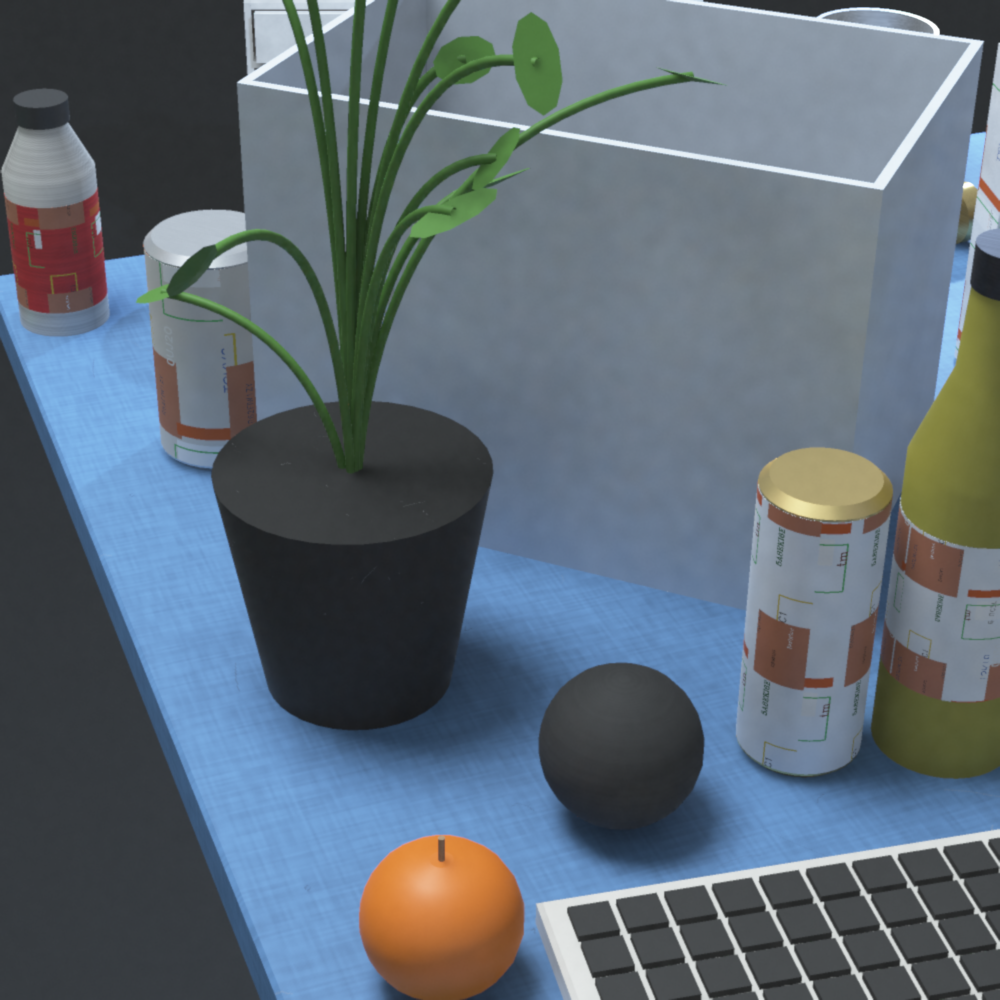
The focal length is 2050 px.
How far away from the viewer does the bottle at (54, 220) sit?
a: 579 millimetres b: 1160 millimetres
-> b
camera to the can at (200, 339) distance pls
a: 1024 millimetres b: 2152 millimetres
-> a
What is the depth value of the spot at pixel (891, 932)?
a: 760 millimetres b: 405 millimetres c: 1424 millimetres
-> a
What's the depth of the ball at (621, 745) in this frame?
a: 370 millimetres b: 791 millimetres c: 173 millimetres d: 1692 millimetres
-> b
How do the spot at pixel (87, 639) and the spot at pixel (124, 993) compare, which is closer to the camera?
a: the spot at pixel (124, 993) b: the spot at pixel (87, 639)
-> a
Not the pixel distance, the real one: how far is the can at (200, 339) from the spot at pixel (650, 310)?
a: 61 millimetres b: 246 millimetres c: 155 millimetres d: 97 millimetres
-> b
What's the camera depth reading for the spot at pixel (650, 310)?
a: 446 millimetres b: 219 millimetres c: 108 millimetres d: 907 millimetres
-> d
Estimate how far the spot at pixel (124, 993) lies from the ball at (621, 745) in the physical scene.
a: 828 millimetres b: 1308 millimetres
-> b
